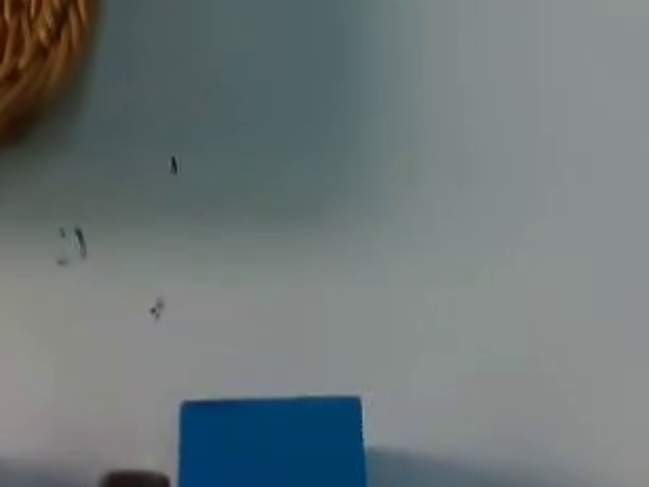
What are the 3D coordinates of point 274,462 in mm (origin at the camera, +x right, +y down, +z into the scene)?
(-13, 59, 346)

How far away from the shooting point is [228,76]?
46.3 centimetres

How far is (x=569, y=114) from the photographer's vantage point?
0.455m

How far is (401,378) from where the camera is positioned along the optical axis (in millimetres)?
410

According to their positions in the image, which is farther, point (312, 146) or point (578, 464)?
point (312, 146)

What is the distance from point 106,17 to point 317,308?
0.143 meters

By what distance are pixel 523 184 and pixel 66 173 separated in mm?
158

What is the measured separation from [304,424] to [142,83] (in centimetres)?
16.6

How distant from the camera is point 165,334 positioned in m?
0.417

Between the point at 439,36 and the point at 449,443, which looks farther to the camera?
the point at 439,36

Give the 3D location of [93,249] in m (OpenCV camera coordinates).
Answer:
(-0.078, 0.002, 0.431)

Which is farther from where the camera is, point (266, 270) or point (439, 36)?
point (439, 36)

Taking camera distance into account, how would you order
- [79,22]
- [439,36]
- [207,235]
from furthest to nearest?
[439,36]
[207,235]
[79,22]

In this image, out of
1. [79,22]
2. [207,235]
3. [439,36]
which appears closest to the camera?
[79,22]

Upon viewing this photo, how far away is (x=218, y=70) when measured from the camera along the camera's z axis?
1.522 feet

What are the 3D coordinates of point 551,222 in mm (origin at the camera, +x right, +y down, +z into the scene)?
(75, -7, 436)

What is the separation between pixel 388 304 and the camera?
0.422 metres

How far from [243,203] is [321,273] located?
1.48 inches

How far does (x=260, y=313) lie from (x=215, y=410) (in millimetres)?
72

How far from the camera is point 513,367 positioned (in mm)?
412

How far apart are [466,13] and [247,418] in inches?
7.66

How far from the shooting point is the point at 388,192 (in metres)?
0.441

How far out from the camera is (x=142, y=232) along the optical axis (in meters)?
0.434
